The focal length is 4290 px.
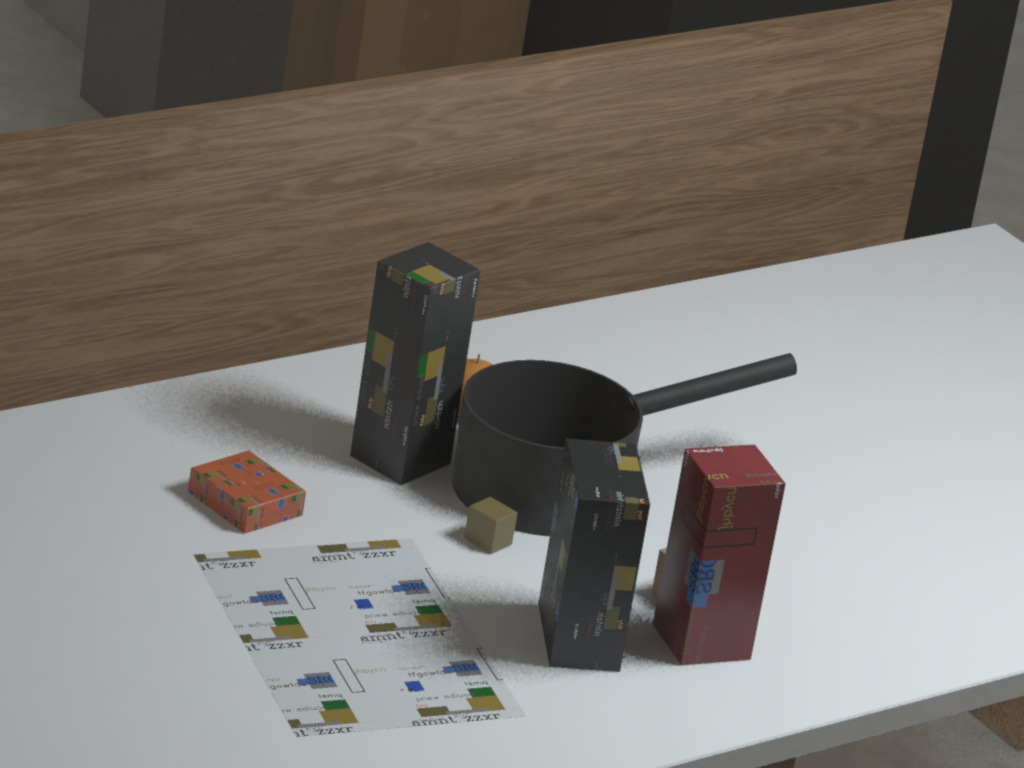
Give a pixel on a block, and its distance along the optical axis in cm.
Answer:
(490, 525), 392.1 cm

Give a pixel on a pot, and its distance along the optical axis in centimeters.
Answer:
(553, 409), 409.6 centimeters

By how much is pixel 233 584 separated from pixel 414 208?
2.341 ft

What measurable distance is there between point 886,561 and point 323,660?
23.48 inches

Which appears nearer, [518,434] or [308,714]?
[308,714]

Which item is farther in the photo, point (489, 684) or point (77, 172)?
point (77, 172)

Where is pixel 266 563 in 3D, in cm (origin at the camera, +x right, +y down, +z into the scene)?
(-22.1, 16.1, 386.1)

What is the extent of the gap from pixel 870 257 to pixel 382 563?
2.995ft

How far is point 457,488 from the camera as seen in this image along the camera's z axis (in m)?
4.015

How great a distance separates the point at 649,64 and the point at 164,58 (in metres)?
2.243

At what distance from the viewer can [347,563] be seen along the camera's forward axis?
3.881 metres

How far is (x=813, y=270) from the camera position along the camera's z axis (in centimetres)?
454.5

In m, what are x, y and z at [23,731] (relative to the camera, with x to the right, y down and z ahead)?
(-0.406, 0.289, 3.570)

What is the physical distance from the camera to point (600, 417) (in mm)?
4079

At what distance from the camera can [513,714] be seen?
3699 millimetres

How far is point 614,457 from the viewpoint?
12.355ft

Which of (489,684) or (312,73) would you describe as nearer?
(489,684)

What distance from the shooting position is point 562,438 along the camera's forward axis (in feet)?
13.477

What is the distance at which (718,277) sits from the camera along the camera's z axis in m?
4.499
